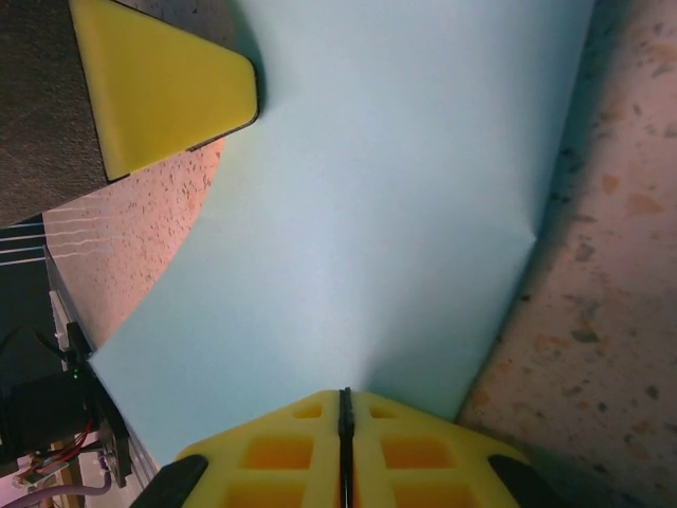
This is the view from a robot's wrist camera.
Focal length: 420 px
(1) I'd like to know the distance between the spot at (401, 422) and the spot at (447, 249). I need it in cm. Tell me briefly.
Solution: Approximately 3.2 cm.
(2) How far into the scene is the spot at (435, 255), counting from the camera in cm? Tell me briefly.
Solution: About 7.3 cm from the camera.
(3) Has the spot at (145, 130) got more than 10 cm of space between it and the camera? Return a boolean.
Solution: False
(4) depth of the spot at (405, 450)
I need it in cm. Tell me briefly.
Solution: Estimated at 7.0 cm.
